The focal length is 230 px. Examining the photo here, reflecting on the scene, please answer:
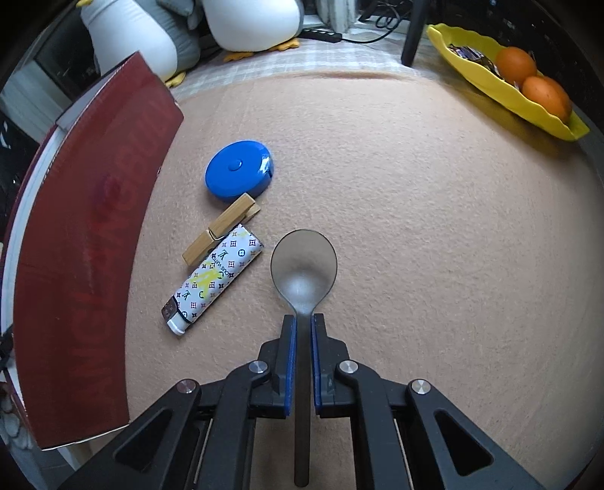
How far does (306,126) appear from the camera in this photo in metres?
0.166

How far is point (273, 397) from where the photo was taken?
6.6cm

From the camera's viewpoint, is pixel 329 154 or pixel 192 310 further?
pixel 329 154

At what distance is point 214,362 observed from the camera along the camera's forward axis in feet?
0.430

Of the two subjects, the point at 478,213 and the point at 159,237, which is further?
the point at 159,237

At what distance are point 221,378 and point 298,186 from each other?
0.136 meters

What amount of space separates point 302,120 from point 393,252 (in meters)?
0.129

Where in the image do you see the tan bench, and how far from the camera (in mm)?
(415,225), 136 mm

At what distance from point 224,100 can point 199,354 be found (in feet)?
0.783

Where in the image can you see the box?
(94,225)

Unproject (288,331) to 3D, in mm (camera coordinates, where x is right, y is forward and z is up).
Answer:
(-7, 101, -31)

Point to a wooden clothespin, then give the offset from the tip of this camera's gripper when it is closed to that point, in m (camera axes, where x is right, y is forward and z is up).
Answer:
[221,234], offset (-0.052, 0.009, 0.054)

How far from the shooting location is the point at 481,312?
4.59 inches

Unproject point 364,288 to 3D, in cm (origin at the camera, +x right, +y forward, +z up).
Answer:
(3.5, 13.1, -1.6)

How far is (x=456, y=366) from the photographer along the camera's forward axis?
0.111m

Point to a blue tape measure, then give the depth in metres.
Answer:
(238, 167), 0.147 metres

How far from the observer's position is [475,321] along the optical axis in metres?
0.116

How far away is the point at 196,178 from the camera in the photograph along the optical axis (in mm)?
167

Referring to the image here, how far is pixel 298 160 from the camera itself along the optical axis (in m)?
0.158

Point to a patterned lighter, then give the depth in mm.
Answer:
[214,279], 132 mm

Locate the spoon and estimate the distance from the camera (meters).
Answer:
(304,279), 0.130 meters

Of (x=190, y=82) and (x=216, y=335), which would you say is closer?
(x=216, y=335)

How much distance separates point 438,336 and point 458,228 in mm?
72
